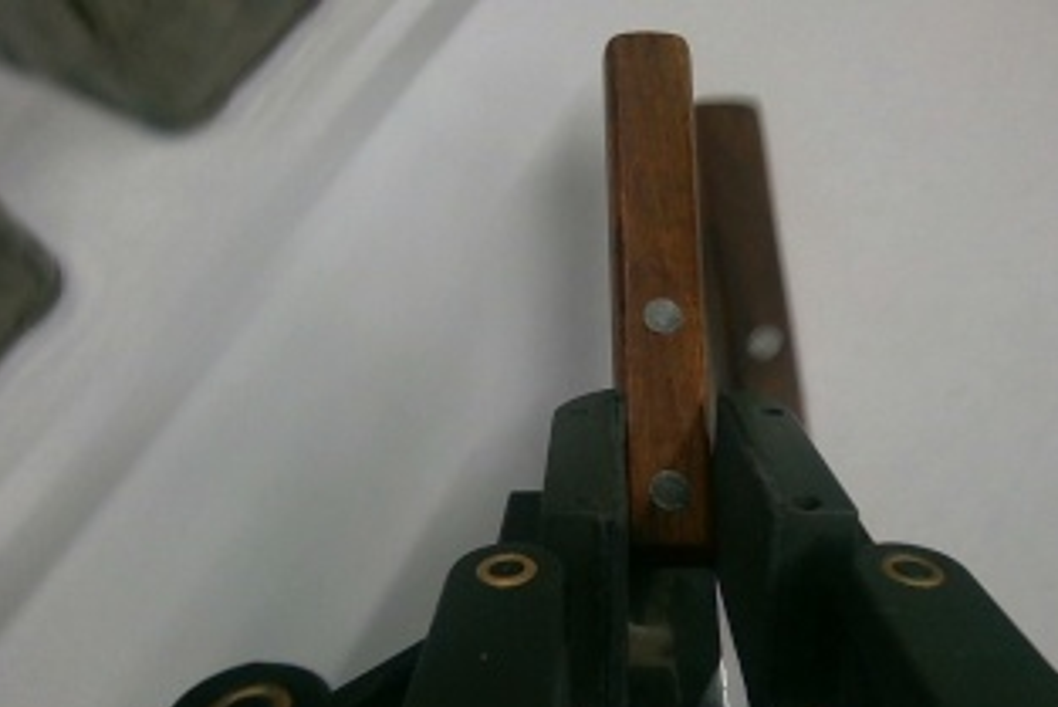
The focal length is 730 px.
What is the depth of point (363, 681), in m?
0.07
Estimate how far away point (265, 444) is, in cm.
12.8
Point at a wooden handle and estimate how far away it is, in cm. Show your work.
Location: (657, 306)
Edges: (618, 298), (702, 293)
Size in the image = sqrt((702 - 618)^2 + (298 - 293)^2) = 84 px
Actual size: about 1.1 cm
Depth = focal length * actual size / size in the image = 730 * 1.1 / 84 = 9.6 cm
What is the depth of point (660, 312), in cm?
9.5
